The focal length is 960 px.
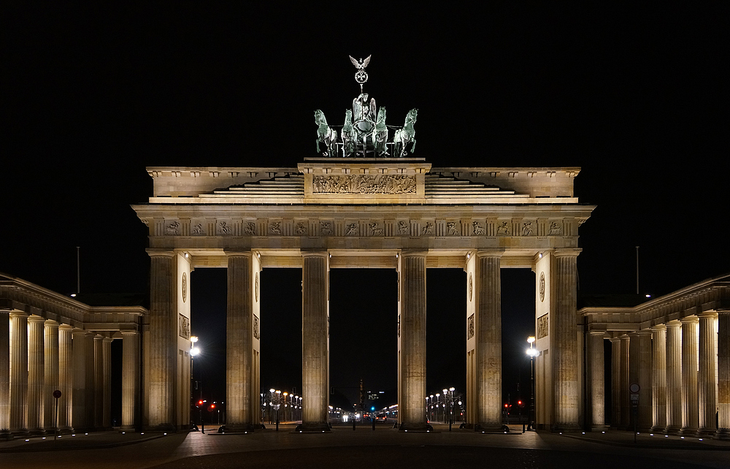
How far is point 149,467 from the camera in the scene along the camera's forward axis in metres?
31.9

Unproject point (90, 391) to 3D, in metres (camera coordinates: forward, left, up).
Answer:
(67.50, 19.25, -10.97)

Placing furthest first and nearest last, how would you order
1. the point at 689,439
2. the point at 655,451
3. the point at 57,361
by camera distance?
1. the point at 57,361
2. the point at 689,439
3. the point at 655,451

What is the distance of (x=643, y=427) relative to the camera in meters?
65.0

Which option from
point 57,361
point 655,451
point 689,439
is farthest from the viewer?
point 57,361

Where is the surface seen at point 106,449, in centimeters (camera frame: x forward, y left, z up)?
(4362, 1168, -973)

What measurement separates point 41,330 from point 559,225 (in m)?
33.6

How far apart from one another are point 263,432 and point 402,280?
45.0 ft

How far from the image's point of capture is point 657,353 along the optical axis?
63031mm

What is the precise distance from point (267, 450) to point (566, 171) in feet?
109

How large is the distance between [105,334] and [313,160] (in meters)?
19.0

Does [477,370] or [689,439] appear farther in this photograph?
[477,370]

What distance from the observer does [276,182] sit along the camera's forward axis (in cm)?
6581

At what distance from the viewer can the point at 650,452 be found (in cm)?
4069

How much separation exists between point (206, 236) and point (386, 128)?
47.1ft

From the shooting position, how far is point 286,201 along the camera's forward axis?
65.2m

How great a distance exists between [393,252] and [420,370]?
8.20 m

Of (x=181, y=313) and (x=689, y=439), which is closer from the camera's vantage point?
(x=689, y=439)

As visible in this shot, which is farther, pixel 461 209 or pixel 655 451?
pixel 461 209

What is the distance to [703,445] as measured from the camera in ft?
144

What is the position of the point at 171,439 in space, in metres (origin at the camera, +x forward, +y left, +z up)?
(54.00, 10.82, -11.48)

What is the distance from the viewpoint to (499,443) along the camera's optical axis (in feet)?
154

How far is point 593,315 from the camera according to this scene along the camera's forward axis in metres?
65.4
